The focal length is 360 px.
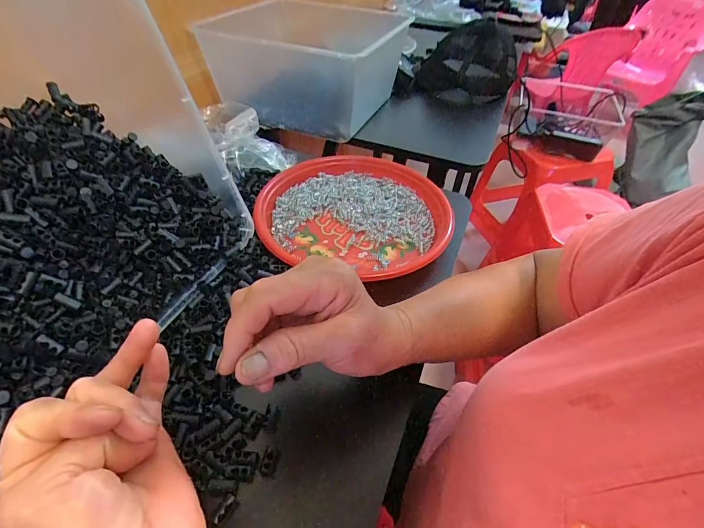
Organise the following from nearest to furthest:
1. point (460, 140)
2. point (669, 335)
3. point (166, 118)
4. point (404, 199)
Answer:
point (669, 335), point (166, 118), point (404, 199), point (460, 140)

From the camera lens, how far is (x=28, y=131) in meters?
0.318

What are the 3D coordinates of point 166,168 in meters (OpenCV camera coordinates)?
(-0.186, -0.096, 0.366)

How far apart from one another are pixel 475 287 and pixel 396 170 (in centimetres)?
24.8

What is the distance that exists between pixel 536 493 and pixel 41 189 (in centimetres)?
41.6

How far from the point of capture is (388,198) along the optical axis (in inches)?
19.70

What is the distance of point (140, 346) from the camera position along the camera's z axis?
0.222 meters

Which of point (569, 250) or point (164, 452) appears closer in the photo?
point (164, 452)

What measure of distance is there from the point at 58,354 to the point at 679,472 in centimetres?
36.5

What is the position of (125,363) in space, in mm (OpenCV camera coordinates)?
(-136, 60, 219)

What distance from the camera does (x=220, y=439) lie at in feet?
0.895

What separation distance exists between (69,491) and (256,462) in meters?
0.130

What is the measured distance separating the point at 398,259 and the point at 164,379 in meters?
0.268

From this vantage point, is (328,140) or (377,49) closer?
(377,49)

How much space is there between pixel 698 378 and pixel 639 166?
1.957 meters

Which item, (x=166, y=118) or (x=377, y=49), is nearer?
(x=166, y=118)

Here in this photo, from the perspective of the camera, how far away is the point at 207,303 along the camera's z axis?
0.338 m

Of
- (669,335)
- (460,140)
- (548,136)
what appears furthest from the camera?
(548,136)

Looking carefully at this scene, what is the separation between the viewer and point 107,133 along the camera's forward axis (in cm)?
35.3

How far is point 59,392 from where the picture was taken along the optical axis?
256 mm

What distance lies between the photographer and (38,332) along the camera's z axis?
0.262 m

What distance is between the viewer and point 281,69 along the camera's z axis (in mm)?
579

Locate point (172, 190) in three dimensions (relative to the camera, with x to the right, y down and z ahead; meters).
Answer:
(-0.178, -0.072, 0.361)
